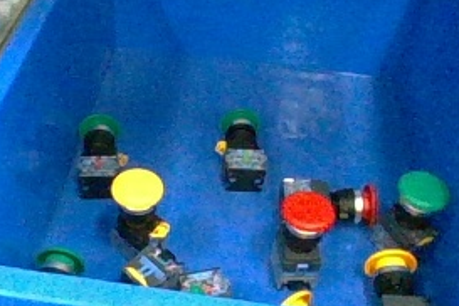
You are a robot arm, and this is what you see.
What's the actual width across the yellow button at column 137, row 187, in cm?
About 4.1 centimeters across.
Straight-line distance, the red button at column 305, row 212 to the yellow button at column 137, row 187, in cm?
13.3 centimeters or so.
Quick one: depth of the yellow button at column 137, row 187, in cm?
It's about 53.6 centimeters away.
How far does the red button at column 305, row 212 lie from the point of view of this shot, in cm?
51.9 centimeters.
